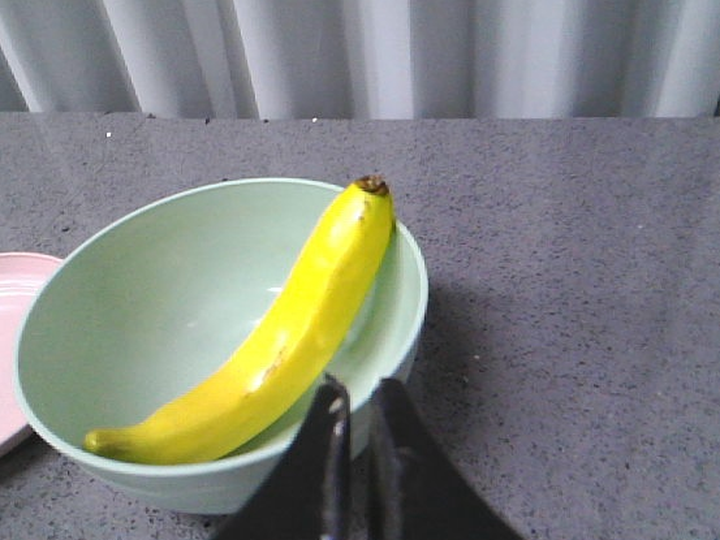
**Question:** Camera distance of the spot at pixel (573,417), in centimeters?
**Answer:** From the look of it, the spot at pixel (573,417) is 34.7 centimeters from the camera.

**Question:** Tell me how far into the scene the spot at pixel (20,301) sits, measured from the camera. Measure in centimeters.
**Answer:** The spot at pixel (20,301) is at a depth of 45.7 centimeters.

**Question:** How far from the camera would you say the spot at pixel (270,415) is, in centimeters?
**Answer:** The spot at pixel (270,415) has a depth from the camera of 32.1 centimeters.

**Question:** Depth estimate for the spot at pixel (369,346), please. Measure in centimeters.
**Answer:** The spot at pixel (369,346) lies at roughly 35.0 centimeters from the camera.

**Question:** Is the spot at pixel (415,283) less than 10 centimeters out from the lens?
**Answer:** No

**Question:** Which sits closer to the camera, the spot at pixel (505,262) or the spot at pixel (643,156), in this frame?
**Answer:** For the spot at pixel (505,262) versus the spot at pixel (643,156), closer to the camera is the spot at pixel (505,262).

